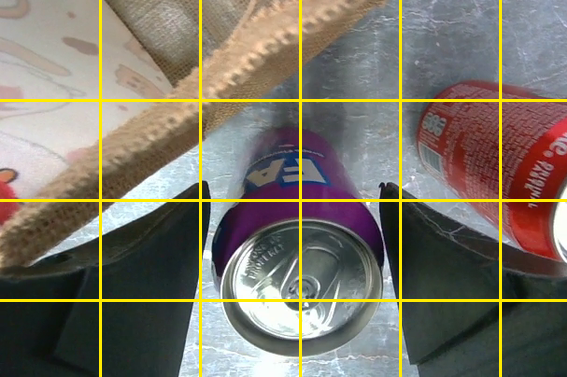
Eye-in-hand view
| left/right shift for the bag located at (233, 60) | Left by 1 centimeter |
